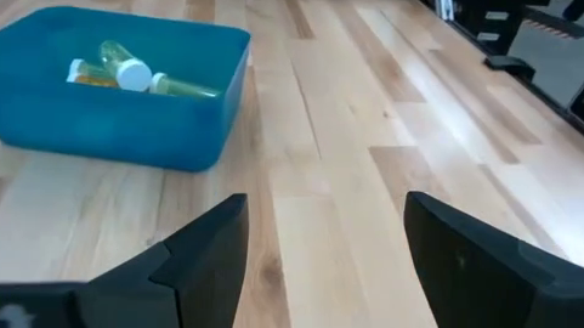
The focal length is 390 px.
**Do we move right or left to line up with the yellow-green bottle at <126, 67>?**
Left.

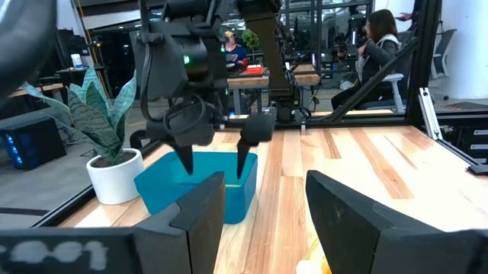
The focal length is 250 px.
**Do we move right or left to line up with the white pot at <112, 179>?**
Left.

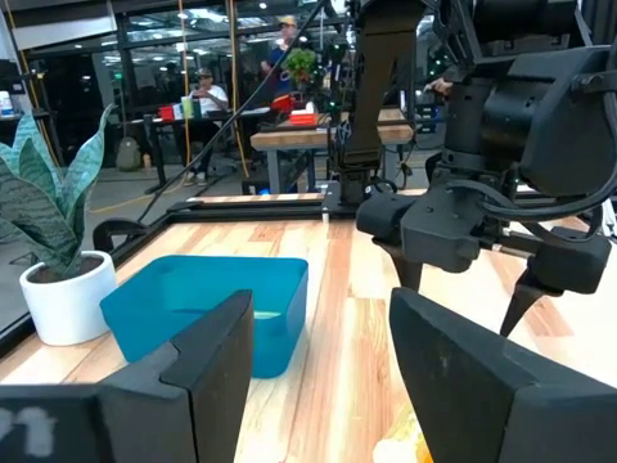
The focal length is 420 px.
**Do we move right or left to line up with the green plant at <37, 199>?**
Left.

